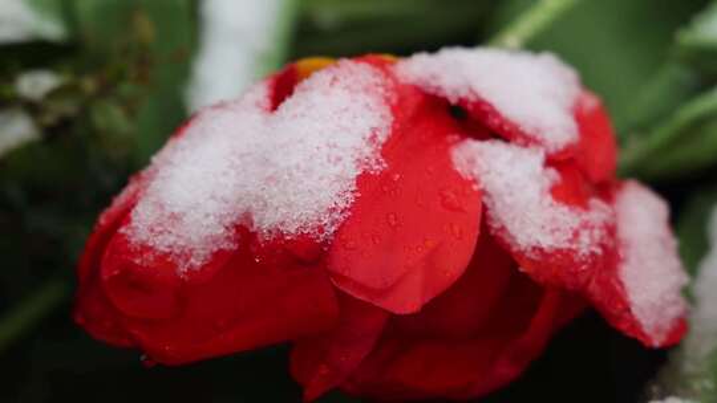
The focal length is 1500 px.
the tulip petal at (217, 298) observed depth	163 millimetres
